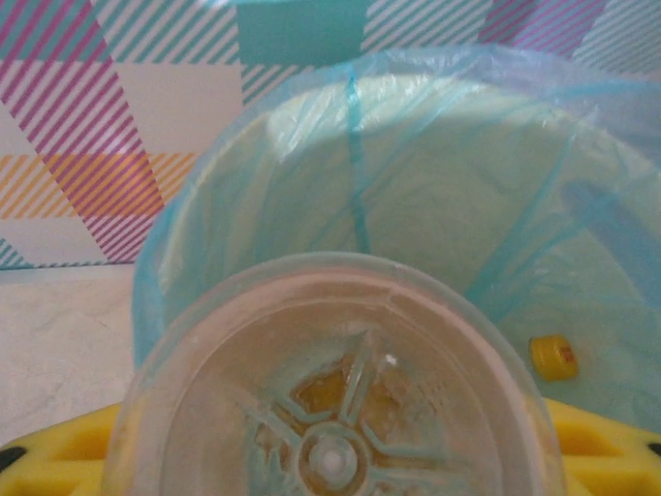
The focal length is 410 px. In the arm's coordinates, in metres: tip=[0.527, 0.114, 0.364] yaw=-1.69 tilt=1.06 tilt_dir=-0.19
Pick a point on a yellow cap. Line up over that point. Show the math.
Yellow cap: pixel (552, 353)
Spot straight below the gripper: (332, 402)
Offset right in the picture ≈ 0.158 m
Offset up in the picture ≈ 0.066 m
Picture right, in the arm's axes = (cos(yaw), sin(yaw)) = (cos(-1.69), sin(-1.69)) = (-0.119, -0.993)
Picture up, in the arm's axes = (-sin(yaw), cos(yaw)) = (0.993, -0.119)
Move = offset right * picture right + offset up * picture up = 0.158 * (-0.119, -0.993) + 0.066 * (0.993, -0.119) = (0.047, -0.165) m
Goal = tip + move = (0.527, 0.114) + (0.047, -0.165) = (0.574, -0.051) m
Length of the move = sqrt(0.047^2 + (-0.165)^2) = 0.172 m
Lined up already (within 0.02 m)? 0.172 >= 0.02, so no
